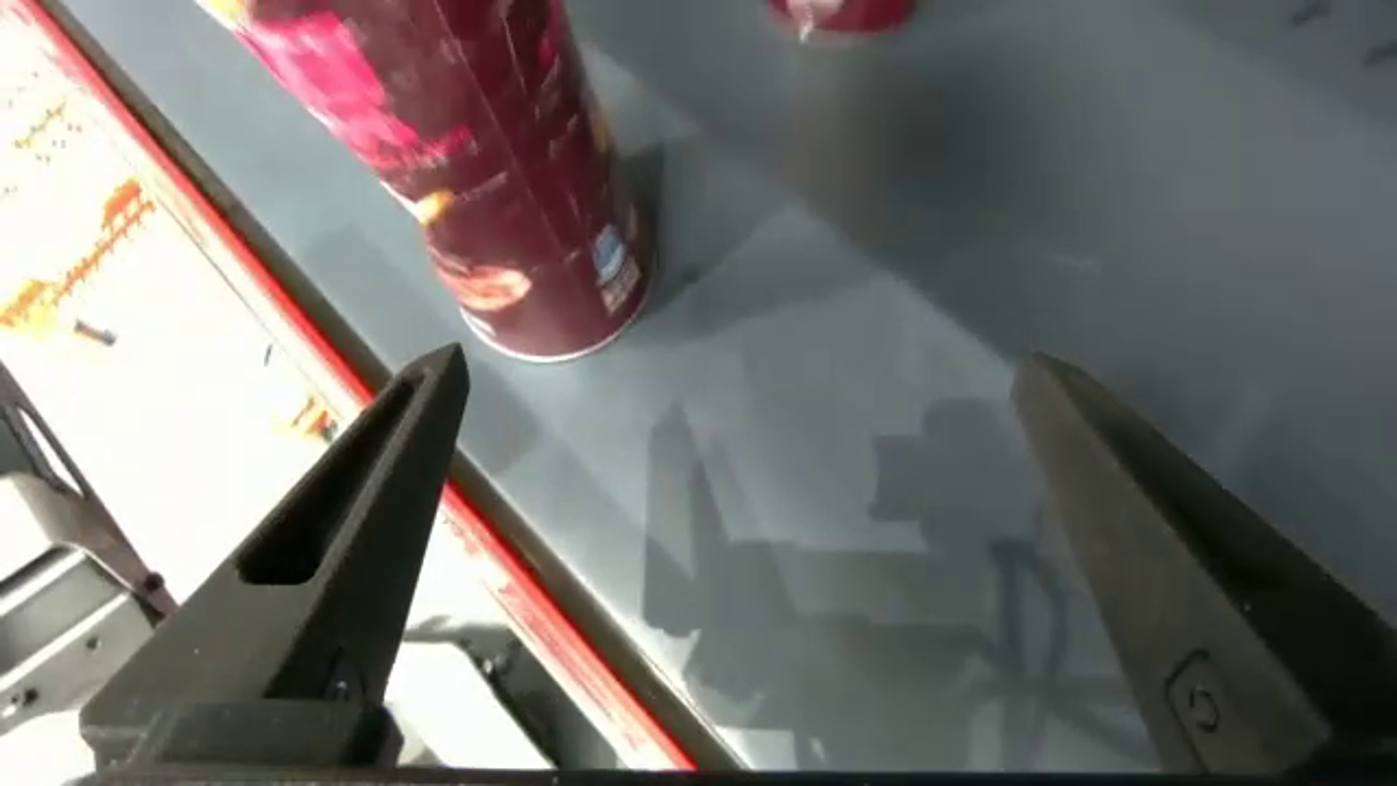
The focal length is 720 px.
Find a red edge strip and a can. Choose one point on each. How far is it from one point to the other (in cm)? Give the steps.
Red edge strip: at (540, 621), depth ≈ 21.8 cm
Can: at (439, 84), depth ≈ 12.7 cm
Difference in the image plane ≈ 12.5 cm
Depth difference = 21.8 - 12.7 = 9.1 cm
Distance = √(difference in the image plane² + depth difference²) = √(12.5² + 9.1²) = 15.5 cm
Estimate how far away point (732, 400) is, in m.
0.235
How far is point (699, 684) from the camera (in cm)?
20.6
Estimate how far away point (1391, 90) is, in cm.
24.5
